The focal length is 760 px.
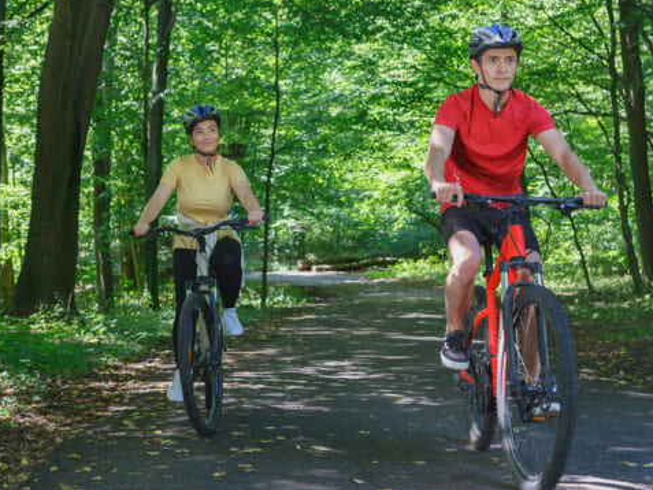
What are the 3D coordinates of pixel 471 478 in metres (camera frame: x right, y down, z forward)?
(0.80, 1.28, 4.14)

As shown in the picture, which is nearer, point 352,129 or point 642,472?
point 642,472

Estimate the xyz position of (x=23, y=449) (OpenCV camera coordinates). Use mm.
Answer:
(-2030, 1373, 5073)

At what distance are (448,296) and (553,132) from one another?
3.67ft

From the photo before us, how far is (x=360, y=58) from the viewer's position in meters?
18.4

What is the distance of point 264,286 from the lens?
1777 cm

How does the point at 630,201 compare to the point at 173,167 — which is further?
the point at 630,201

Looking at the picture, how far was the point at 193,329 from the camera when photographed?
530 centimetres

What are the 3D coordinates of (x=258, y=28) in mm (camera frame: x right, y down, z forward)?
(-1450, -4598, 16092)

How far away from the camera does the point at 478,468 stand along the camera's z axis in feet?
14.2

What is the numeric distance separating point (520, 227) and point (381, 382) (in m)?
3.66

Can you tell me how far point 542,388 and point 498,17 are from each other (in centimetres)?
1554

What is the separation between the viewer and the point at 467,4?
51.8ft

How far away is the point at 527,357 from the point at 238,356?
237 inches

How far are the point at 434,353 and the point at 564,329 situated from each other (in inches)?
237

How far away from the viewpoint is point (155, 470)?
4.38 metres

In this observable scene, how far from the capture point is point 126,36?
1977cm

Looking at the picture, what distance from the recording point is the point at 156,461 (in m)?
4.56

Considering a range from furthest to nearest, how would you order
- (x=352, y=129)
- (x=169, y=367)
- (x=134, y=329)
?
1. (x=352, y=129)
2. (x=134, y=329)
3. (x=169, y=367)

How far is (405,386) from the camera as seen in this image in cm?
713

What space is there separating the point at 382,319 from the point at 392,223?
22.6 metres

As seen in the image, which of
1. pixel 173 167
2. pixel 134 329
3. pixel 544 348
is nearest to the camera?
pixel 544 348

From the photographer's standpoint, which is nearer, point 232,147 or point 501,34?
point 501,34
